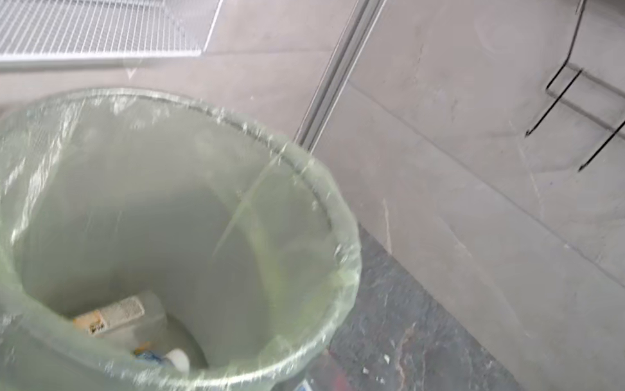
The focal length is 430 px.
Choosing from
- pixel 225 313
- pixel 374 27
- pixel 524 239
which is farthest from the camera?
pixel 374 27

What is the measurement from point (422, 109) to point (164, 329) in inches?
22.32

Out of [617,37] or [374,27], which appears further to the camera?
[374,27]

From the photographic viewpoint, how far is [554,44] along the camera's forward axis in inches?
27.24

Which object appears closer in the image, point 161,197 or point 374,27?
point 161,197

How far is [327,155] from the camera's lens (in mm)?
964

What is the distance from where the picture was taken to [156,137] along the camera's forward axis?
1.270 ft

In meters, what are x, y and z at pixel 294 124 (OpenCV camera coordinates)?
(-0.046, -0.139, 0.916)

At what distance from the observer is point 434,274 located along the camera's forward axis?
871 mm

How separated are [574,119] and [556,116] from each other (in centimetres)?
2.1

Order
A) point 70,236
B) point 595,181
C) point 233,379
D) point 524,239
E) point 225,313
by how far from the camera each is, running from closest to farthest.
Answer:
point 233,379
point 70,236
point 225,313
point 595,181
point 524,239

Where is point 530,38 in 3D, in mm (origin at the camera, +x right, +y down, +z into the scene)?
(296, -209, 707)

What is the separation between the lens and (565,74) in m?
0.69

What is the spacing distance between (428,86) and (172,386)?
2.336ft

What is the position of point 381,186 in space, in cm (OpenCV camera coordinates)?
(12.1, -1.8, 90.2)

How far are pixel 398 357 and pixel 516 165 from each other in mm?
329

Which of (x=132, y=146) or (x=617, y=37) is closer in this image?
(x=132, y=146)

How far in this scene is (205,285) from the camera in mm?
471

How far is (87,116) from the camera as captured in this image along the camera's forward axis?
0.33m

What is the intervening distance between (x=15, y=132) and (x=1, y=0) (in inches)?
7.21

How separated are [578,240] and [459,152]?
19.5 cm

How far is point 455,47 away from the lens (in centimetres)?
76.8

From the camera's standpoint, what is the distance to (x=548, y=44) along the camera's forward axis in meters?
0.70
